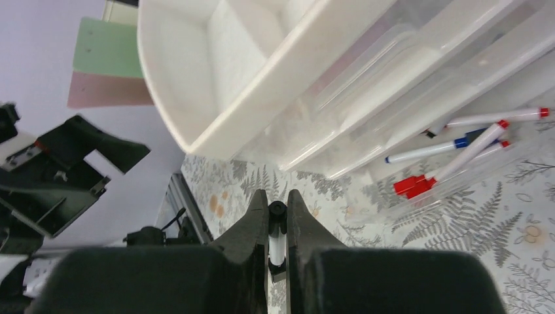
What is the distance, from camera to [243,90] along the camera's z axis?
6.27 inches

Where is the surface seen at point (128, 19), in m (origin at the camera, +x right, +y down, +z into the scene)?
(-0.316, -0.293, 0.584)

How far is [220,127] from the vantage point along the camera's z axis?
0.585ft

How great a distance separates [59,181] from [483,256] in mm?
464

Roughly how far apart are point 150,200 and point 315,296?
1002 mm

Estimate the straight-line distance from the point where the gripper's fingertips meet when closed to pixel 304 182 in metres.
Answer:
0.290

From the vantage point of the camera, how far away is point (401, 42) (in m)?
0.155

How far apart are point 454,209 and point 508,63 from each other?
0.138 metres

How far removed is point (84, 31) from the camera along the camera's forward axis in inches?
20.64

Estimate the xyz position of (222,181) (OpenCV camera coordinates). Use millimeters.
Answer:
(-132, 48, 643)

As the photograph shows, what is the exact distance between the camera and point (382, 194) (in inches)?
13.01

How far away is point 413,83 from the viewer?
7.06 inches

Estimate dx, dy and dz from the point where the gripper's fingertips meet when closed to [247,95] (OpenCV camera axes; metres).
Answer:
(-0.017, -0.054, 0.009)

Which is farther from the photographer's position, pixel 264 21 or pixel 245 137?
pixel 245 137

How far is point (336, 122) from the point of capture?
21.3 centimetres

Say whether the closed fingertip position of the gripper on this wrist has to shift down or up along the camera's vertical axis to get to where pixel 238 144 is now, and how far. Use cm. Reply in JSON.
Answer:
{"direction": "up", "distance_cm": 2.9}

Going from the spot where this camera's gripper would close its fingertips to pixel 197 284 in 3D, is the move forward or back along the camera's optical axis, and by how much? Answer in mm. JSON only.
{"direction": "back", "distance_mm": 119}

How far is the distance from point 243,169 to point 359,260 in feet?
1.810

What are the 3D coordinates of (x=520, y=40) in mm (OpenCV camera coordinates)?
(162, -81, 189)

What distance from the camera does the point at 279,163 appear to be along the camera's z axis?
0.259m

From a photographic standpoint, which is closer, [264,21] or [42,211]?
[264,21]

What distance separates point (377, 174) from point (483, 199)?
0.366 ft

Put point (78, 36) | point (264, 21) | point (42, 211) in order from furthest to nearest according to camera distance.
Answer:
point (78, 36)
point (42, 211)
point (264, 21)

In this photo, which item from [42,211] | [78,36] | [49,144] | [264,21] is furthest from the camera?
[78,36]

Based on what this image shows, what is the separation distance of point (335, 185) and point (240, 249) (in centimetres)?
32.7

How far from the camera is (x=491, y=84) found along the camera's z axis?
203 mm

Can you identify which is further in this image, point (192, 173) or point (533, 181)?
point (192, 173)
